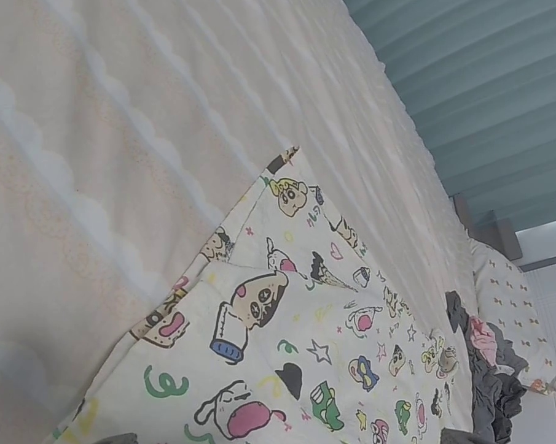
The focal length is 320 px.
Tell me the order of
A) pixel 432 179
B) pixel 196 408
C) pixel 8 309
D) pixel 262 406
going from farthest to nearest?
pixel 432 179, pixel 262 406, pixel 196 408, pixel 8 309

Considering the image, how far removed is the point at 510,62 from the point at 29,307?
173.4 cm

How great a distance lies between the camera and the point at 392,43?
131.8 cm

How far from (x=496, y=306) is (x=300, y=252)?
3.704ft

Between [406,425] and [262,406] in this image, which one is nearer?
[262,406]

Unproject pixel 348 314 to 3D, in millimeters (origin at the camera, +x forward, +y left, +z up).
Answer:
(313, -72, -94)

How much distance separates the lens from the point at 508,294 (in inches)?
44.15

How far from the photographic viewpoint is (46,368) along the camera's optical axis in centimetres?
11.2

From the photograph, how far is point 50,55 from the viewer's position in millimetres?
167

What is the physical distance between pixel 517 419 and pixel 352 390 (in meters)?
1.17

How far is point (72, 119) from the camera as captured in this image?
6.59 inches

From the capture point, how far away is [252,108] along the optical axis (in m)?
0.32

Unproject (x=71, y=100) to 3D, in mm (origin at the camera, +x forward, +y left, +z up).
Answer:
(171, 122, 77)

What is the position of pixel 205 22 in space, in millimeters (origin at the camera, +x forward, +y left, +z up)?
(316, 76, 214)

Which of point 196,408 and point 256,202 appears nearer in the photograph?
point 196,408

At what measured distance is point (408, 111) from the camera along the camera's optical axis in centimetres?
148.4

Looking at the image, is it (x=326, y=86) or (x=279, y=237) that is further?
(x=326, y=86)

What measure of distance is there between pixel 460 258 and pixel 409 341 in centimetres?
75.3

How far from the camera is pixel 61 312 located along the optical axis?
0.417ft

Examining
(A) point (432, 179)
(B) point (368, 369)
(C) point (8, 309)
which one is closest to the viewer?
(C) point (8, 309)

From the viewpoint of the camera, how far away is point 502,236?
61.31 inches

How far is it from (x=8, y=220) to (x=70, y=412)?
0.09 m

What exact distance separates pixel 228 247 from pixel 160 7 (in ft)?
0.79
